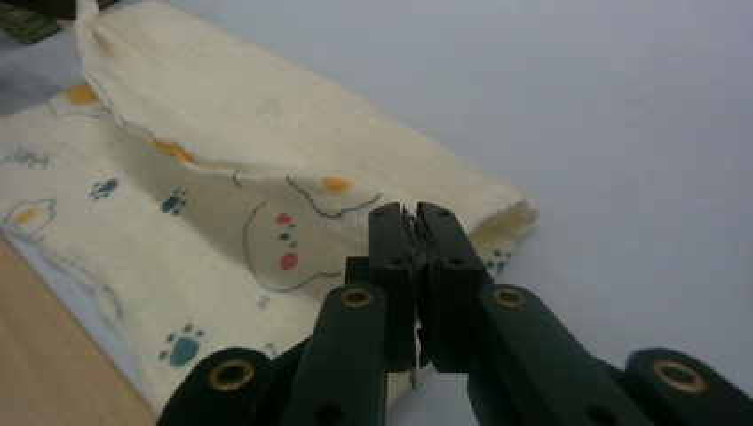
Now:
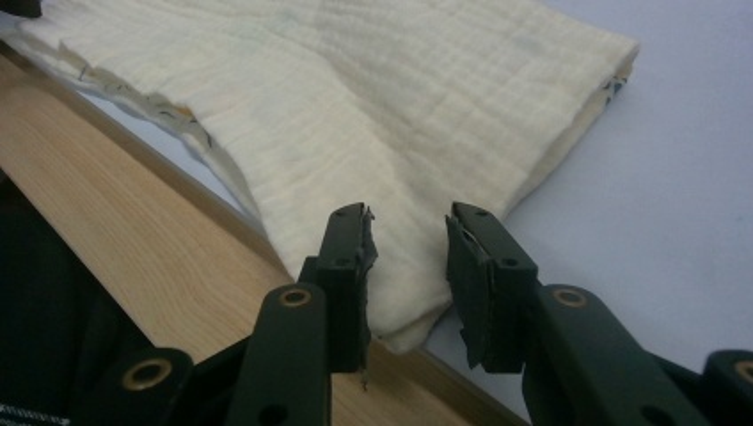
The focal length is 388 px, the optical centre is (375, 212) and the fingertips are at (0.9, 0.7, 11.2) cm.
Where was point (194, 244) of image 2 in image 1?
[104, 411]
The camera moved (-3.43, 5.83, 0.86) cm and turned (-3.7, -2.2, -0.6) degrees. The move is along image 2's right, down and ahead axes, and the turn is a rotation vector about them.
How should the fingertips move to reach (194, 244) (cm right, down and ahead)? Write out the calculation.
Match in image 1: (104, 411)
Lens distortion: small
With the camera's turn undone = (104, 411) rotated by (3.7, 2.2, 0.6) degrees = (131, 373)
Disparity in y = 373 - 244 = 129 px
Pixels from centre = 373 - 212 = 161 px
Depth = (focal length * move down - pixels from centre * move ahead) / disparity = (388 * 5.83 - 161 * 0.86) / 129 = (2262.04 - 138.46) / 129 = 2123.58 / 129 = 16.5 cm
Right of the camera = (x - centre x) * depth / focal length = (194 - 375) * 16.5 / 388 = -7.7 cm
Down from the camera = (y - centre y) * depth / focal length = (244 - 212) * 16.5 / 388 = 1.4 cm
Offset = (right, down, depth) - fingertips = (-7.7, 1.4, 16.5) - (0.9, 0.7, 11.2) = (-8.6, 0.7, 5.3) cm
If I closed now, would that point be between the fingertips? no
